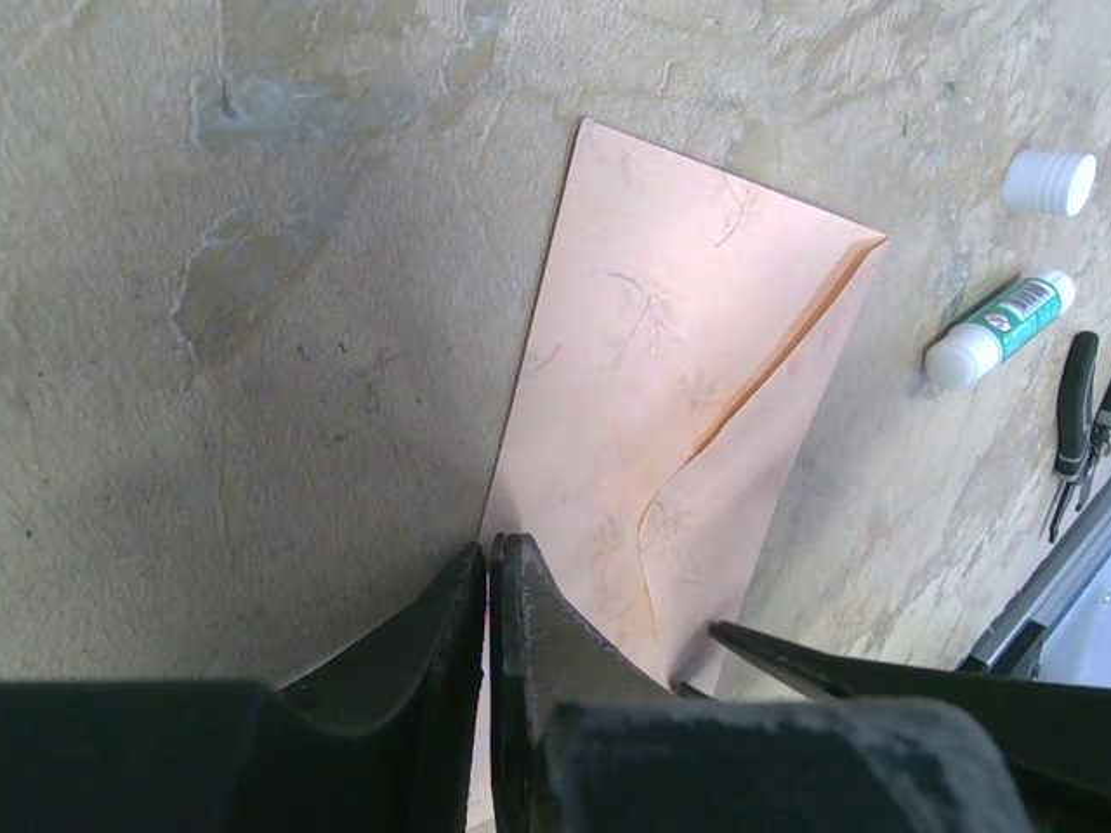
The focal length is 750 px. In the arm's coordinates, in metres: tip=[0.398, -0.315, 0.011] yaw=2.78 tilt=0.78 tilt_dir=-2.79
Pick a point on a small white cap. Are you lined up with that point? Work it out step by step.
Small white cap: at (1052, 174)
Going straight down, the gripper lands at: (485, 537)
Offset right in the picture ≈ 0.215 m
Offset up in the picture ≈ 0.068 m
Picture right, in the arm's axes = (cos(yaw), sin(yaw)) = (cos(2.78), sin(2.78)) = (-0.935, 0.354)
Picture up, in the arm's axes = (-sin(yaw), cos(yaw)) = (-0.354, -0.935)
Move = offset right * picture right + offset up * picture up = 0.215 * (-0.935, 0.354) + 0.068 * (-0.354, -0.935) = (-0.225, 0.013) m
Target = tip + move = (0.398, -0.315) + (-0.225, 0.013) = (0.173, -0.302) m
Length of the move = sqrt((-0.225)^2 + 0.013^2) = 0.225 m
Lined up (within 0.02 m)? 0.225 >= 0.02, so no
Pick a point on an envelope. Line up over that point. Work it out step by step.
Envelope: at (705, 285)
Going straight down, the gripper lands at: (485, 537)
Offset right in the picture ≈ 0.059 m
Offset up in the picture ≈ 0.045 m
Picture right, in the arm's axes = (cos(yaw), sin(yaw)) = (cos(2.78), sin(2.78)) = (-0.935, 0.354)
Picture up, in the arm's axes = (-sin(yaw), cos(yaw)) = (-0.354, -0.935)
Move = offset right * picture right + offset up * picture up = 0.059 * (-0.935, 0.354) + 0.045 * (-0.354, -0.935) = (-0.071, -0.021) m
Target = tip + move = (0.398, -0.315) + (-0.071, -0.021) = (0.327, -0.336) m
Length of the move = sqrt((-0.071)^2 + (-0.021)^2) = 0.074 m
Already lined up (within 0.02 m)? 0.074 >= 0.02, so no
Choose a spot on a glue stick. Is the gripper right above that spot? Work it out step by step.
Glue stick: at (1002, 325)
Going straight down, the gripper lands at: (485, 537)
Offset right in the picture ≈ 0.206 m
Offset up in the picture ≈ 0.019 m
Picture right, in the arm's axes = (cos(yaw), sin(yaw)) = (cos(2.78), sin(2.78)) = (-0.935, 0.354)
Picture up, in the arm's axes = (-sin(yaw), cos(yaw)) = (-0.354, -0.935)
Move = offset right * picture right + offset up * picture up = 0.206 * (-0.935, 0.354) + 0.019 * (-0.354, -0.935) = (-0.199, 0.055) m
Target = tip + move = (0.398, -0.315) + (-0.199, 0.055) = (0.199, -0.260) m
Length of the move = sqrt((-0.199)^2 + 0.055^2) = 0.206 m
Lined up (within 0.02 m)? 0.206 >= 0.02, so no
